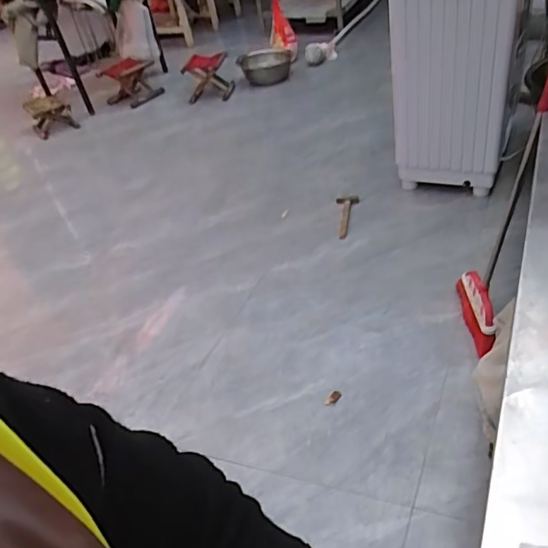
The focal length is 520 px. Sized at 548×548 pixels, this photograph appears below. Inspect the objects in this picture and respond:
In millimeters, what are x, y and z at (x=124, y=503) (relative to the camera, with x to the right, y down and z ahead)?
(-93, 147, 333)

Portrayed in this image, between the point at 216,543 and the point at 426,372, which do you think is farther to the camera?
the point at 426,372

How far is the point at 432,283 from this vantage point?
6.800 ft

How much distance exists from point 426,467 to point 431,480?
0.046m

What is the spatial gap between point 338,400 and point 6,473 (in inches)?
60.86

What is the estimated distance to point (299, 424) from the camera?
1590mm

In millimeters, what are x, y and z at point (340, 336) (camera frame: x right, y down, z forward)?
(254, 239, 1913)

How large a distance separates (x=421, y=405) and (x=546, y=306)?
977 mm

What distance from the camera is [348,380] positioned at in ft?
5.621

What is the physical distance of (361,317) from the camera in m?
1.984

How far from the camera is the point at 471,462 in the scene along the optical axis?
1.417 m

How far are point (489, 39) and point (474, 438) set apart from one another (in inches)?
62.99

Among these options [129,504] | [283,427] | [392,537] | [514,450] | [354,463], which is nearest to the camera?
[129,504]

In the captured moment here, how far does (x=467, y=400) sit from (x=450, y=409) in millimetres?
71

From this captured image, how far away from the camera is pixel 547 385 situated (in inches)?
21.61

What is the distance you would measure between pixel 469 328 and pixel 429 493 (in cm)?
68.3

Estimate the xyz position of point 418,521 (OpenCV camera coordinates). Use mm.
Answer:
(380, 652, 1266)

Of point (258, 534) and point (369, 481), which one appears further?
point (369, 481)

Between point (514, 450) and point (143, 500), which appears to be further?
point (514, 450)

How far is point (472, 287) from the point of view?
5.680 feet

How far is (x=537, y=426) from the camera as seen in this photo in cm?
51.1

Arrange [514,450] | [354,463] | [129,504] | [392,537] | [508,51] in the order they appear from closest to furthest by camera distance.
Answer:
[129,504]
[514,450]
[392,537]
[354,463]
[508,51]

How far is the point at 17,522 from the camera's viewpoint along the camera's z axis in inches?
6.67
